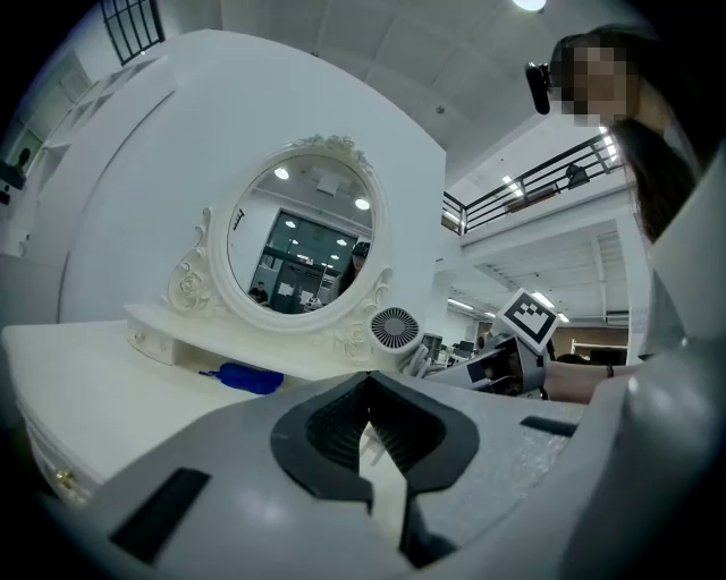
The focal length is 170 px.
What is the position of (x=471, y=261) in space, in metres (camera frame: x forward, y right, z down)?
(2.722, 1.873, -0.489)

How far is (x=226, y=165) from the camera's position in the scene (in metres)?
0.397

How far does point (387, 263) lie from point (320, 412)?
0.509m

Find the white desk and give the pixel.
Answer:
(91,384)

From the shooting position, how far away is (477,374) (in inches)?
5.64

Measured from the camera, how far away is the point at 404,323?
19.9cm

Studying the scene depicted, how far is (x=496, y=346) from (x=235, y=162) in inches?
30.71

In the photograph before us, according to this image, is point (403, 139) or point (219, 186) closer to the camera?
point (219, 186)

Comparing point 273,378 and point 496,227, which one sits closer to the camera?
point 273,378

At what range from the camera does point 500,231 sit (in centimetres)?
216.6

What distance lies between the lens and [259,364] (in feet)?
1.017

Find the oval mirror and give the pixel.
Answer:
(302, 242)

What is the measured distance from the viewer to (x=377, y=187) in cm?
55.4

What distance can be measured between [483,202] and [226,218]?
13.869ft

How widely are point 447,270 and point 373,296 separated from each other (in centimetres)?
318.3

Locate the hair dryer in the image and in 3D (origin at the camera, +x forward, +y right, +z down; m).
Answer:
(393, 330), at (0.194, 0.033, 0.048)

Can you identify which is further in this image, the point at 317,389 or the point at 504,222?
the point at 504,222

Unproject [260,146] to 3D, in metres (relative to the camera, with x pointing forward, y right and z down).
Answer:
(0.433, -0.357, -0.488)

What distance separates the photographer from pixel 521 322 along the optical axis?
0.149 m

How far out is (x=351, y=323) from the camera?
49.2 cm
